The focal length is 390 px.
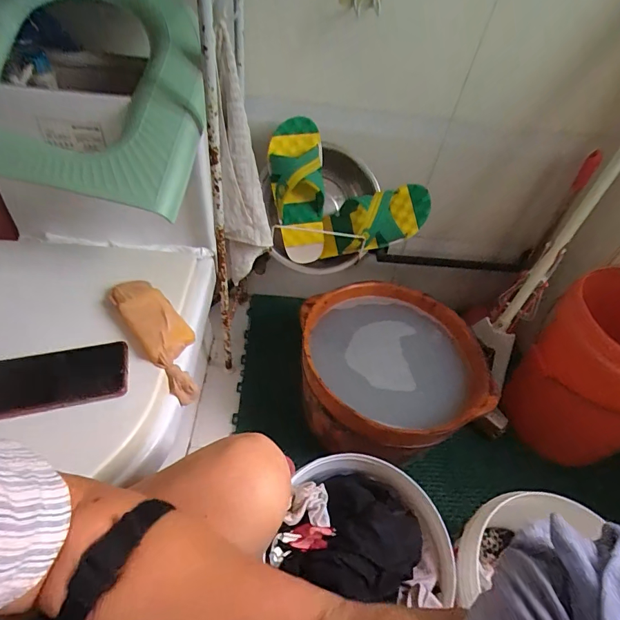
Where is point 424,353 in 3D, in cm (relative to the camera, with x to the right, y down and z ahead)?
(23.9, 9.1, 81.6)

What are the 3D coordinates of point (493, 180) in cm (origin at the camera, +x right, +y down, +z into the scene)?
(41.1, -29.0, 88.0)

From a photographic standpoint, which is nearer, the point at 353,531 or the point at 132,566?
the point at 132,566

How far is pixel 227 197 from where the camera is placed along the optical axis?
25.81 inches

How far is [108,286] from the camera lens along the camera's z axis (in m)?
0.579

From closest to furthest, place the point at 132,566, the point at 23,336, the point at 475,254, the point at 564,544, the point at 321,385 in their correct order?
the point at 564,544 < the point at 132,566 < the point at 23,336 < the point at 321,385 < the point at 475,254

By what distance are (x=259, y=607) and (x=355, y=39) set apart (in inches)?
29.38

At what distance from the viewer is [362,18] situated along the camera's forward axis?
1.983 ft

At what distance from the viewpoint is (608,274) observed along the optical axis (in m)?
0.761

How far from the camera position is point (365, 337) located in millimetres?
855

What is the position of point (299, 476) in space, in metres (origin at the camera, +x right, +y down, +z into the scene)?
(-0.017, 0.257, 0.606)

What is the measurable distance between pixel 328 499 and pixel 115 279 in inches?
17.91

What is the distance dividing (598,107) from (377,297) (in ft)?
1.803

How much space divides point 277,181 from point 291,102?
0.146m

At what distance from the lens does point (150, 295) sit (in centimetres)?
55.2

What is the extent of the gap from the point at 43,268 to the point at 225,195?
300 mm

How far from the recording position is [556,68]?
702mm

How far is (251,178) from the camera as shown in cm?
64.1

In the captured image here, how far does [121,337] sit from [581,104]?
897 millimetres

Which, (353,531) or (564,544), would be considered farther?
(353,531)

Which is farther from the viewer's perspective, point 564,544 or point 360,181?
point 360,181

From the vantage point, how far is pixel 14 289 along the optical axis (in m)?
0.572

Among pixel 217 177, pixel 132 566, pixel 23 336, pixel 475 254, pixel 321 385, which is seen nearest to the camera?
pixel 132 566
